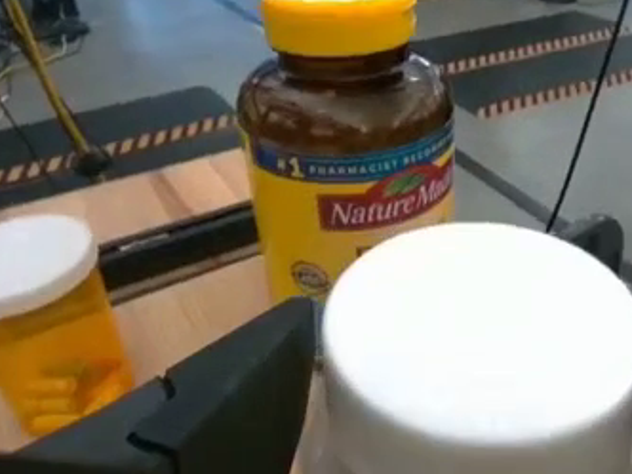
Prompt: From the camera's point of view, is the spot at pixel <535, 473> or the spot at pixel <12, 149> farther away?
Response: The spot at pixel <12, 149>.

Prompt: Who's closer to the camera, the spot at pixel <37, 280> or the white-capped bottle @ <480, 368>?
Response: The white-capped bottle @ <480, 368>.

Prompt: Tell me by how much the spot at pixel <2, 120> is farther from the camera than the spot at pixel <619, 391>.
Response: 106.5 inches.

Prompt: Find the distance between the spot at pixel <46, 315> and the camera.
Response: 8.0 inches.

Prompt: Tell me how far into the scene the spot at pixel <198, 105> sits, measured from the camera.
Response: 105.8 inches.

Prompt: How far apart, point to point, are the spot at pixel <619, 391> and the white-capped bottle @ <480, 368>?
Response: 0.7 inches.

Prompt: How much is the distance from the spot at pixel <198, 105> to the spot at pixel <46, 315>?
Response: 101.6 inches.

